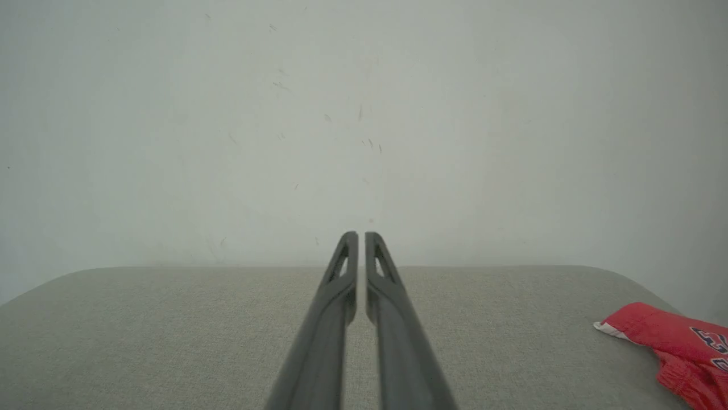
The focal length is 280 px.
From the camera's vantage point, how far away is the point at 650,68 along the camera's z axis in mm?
451

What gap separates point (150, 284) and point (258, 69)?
0.416 m

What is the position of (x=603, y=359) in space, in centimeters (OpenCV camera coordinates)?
(24.3, 15.7, 27.3)

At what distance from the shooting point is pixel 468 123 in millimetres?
503

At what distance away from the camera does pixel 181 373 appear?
0.286 metres

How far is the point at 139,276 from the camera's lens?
1.604ft

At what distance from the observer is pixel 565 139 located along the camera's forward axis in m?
0.497

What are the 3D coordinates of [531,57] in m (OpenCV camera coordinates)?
(0.285, -0.249, 0.464)

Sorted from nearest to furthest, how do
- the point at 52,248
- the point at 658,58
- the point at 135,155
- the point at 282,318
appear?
the point at 282,318, the point at 658,58, the point at 135,155, the point at 52,248

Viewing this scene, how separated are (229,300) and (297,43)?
43.6cm

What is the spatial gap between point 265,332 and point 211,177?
1.261 ft

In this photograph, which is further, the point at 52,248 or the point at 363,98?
the point at 52,248

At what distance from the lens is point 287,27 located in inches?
18.92

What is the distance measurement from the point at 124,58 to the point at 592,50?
853 millimetres

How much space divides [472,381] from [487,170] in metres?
0.372

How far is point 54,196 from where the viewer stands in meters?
0.656

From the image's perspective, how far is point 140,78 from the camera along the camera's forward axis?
1.739ft

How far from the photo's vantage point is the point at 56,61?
53.9cm

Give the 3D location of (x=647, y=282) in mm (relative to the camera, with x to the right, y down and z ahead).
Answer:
(593, 162, 558)

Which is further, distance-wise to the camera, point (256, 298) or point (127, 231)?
point (127, 231)

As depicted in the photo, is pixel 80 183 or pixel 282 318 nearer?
pixel 282 318

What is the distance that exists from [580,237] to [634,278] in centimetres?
15.9

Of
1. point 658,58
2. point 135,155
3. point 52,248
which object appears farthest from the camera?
point 52,248
